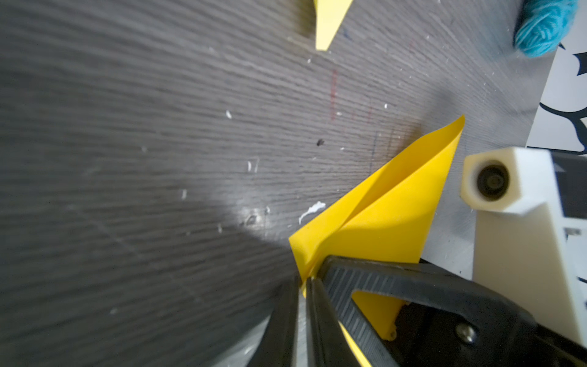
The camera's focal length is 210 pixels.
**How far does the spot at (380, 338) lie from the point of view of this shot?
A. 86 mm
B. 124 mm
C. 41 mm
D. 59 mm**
A

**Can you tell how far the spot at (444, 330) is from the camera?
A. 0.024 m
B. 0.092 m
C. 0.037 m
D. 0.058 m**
B

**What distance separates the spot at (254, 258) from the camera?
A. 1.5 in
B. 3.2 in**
B

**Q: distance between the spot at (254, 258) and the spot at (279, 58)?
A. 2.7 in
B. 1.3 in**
A

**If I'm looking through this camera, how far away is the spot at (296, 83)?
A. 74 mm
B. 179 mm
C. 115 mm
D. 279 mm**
A

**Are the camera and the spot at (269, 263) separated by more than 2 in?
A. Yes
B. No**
A

